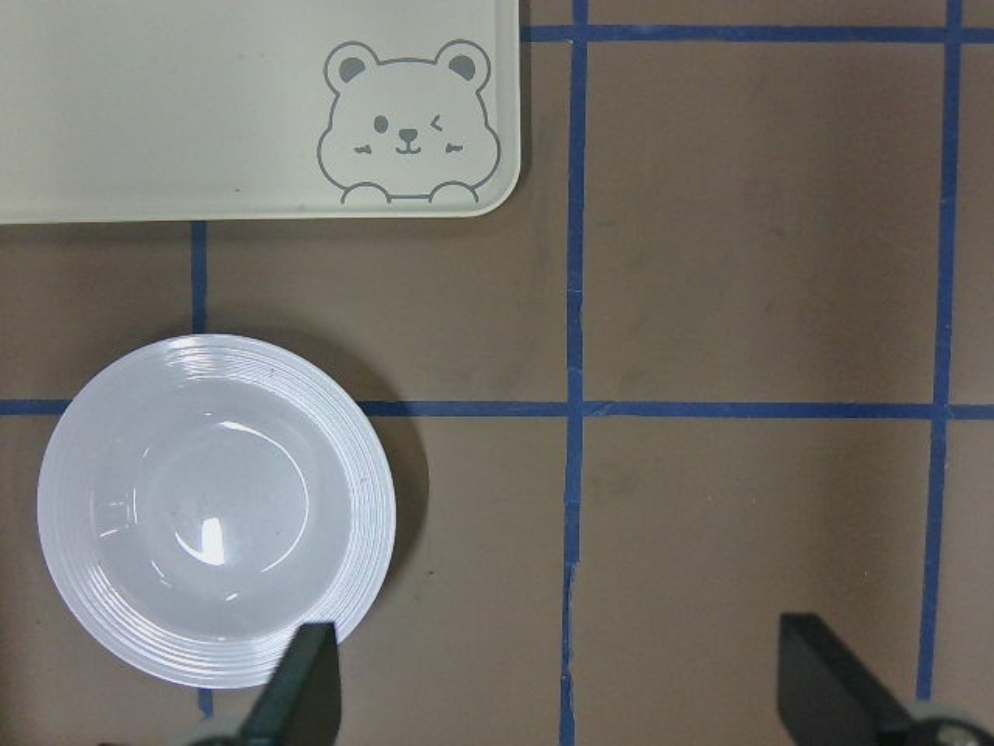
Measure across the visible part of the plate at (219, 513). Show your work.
Actual size ≈ 22.3 cm
Opposite edges: (59, 590), (370, 425)
Apparent size = √((370 − 59)² + (590 − 425)²) = 352 px
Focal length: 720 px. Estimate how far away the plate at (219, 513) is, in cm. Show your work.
Distance = focal length × actual size / apparent size = 720 × 22.3 / 352 = 45.6 cm
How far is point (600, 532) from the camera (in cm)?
47.8
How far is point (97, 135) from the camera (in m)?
0.461
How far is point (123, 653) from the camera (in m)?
0.454
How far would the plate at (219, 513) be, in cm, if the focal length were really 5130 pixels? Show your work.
Distance = focal length × actual size / apparent size = 5130 × 22.3 / 352 = 325.0 cm
